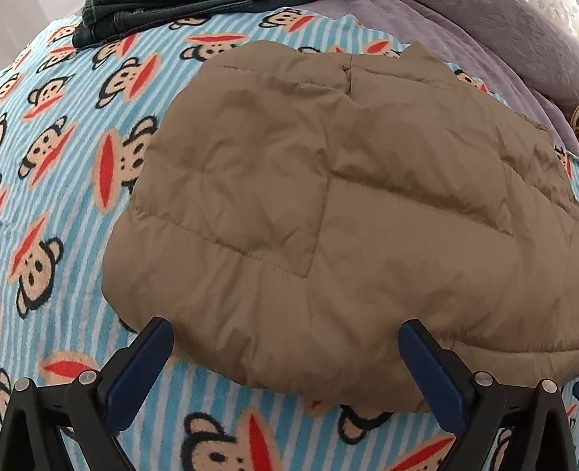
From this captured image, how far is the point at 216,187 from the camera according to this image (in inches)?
5.29

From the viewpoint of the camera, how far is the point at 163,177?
135 mm

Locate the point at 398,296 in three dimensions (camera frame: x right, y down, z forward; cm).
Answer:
(5.0, 2.8, 11.5)

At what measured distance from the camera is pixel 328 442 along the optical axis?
5.48 inches

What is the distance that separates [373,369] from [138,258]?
0.129 meters

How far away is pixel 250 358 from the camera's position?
114mm

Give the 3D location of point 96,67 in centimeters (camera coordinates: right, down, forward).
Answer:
(-23.2, -20.6, 21.5)

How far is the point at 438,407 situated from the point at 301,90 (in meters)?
0.167

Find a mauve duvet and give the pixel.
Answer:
(479, 17)

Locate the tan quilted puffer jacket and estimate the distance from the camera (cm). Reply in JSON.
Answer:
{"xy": [352, 215], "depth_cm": 12.9}

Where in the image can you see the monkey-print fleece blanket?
(41, 188)

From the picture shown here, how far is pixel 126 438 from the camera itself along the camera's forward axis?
119 mm

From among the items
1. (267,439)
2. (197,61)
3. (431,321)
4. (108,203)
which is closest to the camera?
(431,321)

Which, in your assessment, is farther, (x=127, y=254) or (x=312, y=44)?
(x=312, y=44)

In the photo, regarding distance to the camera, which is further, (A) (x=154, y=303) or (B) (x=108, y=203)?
(B) (x=108, y=203)

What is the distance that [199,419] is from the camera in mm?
134

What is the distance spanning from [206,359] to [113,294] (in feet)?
0.213

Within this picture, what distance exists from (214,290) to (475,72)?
0.515 m

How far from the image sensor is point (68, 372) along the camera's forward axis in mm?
126

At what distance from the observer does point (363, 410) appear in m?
0.149
